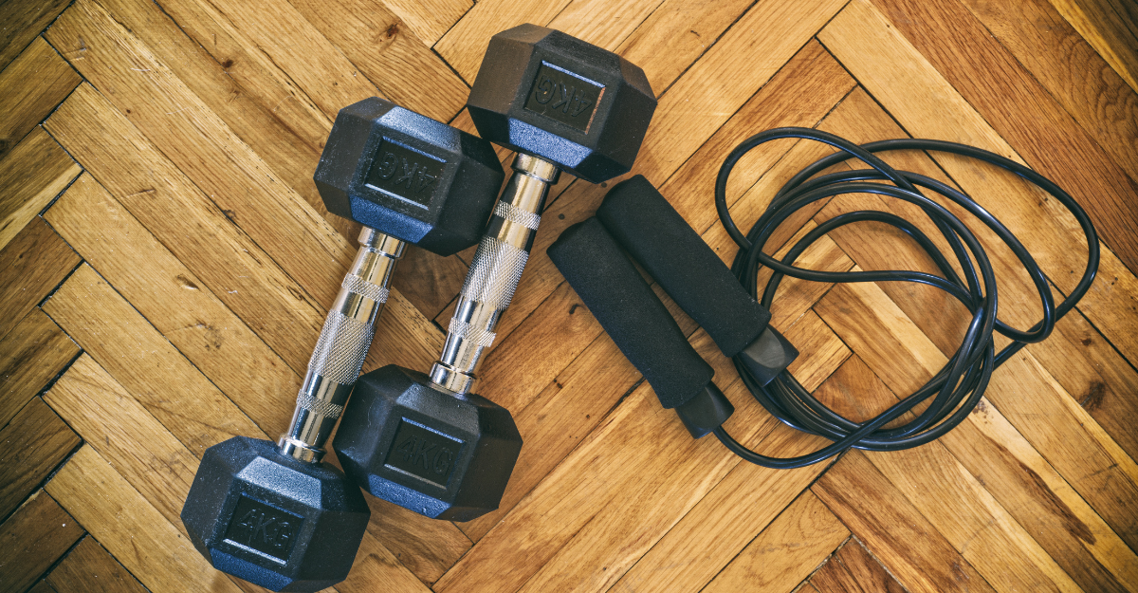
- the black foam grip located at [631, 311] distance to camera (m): 0.337
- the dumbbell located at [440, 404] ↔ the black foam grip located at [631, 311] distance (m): 0.098
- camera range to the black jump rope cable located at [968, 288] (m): 0.356
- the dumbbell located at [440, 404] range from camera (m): 0.322
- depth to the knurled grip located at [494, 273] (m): 0.324
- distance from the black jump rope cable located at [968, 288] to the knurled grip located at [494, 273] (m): 0.237
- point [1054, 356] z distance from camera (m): 0.372
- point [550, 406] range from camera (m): 0.366
